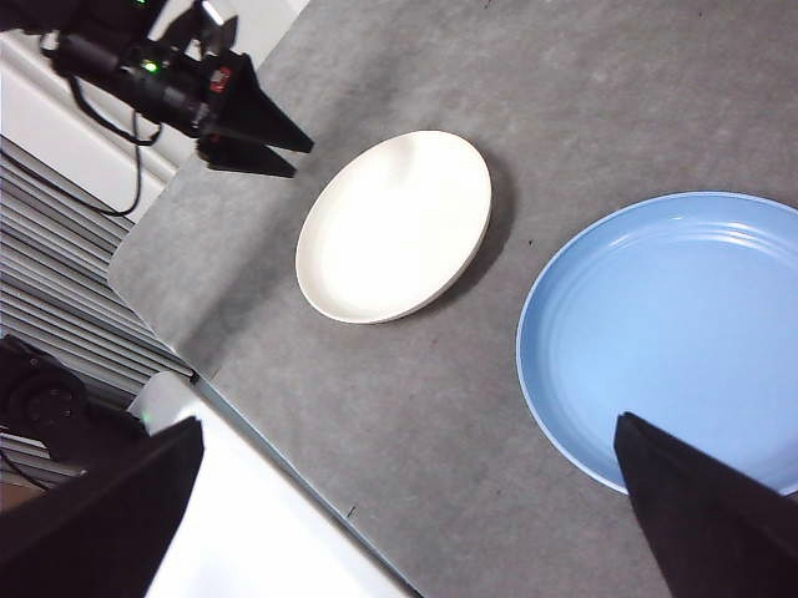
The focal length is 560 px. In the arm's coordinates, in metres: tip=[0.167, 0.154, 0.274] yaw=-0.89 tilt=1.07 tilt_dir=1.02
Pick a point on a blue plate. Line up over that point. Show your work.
Blue plate: pixel (673, 330)
Where the gripper would land: (652, 587)
Offset right in the picture ≈ 0.048 m
Offset up in the picture ≈ 0.140 m
Picture right, in the arm's axes = (cos(yaw), sin(yaw)) = (cos(-0.89), sin(-0.89)) = (0.629, -0.777)
Picture up, in the arm's axes = (-sin(yaw), cos(yaw)) = (0.777, 0.629)
Move = offset right × picture right + offset up × picture up = 0.048 × (0.629, -0.777) + 0.140 × (0.777, 0.629) = (0.139, 0.051) m
Goal = tip + move = (0.167, 0.154) + (0.139, 0.051) = (0.306, 0.205) m
Length of the move = √(0.139² + 0.051²) = 0.148 m
Lined up before moving (within 0.02 m)? 0.148 ≥ 0.02, so no
